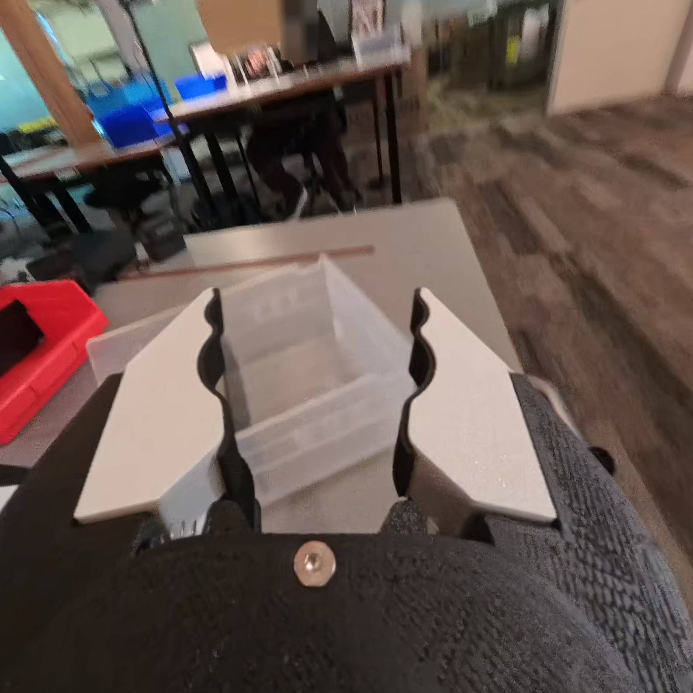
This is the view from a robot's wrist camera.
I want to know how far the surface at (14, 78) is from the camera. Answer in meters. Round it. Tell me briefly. Depth: 3.3 m.
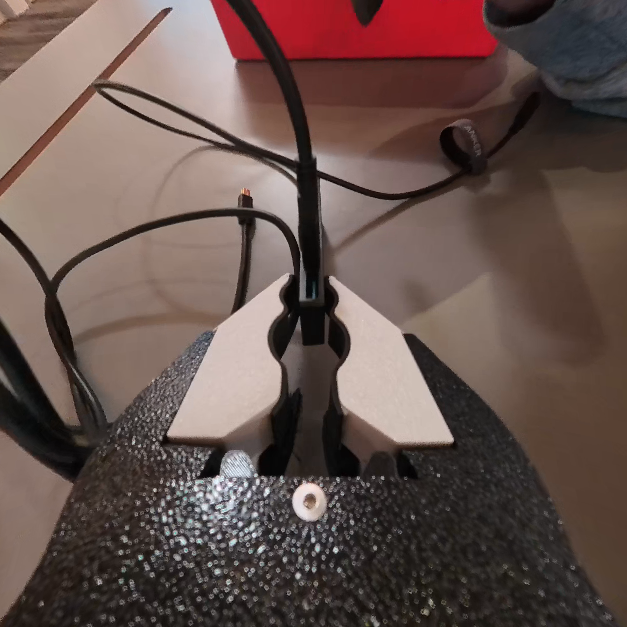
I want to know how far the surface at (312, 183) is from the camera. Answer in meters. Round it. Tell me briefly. Depth: 0.1 m.
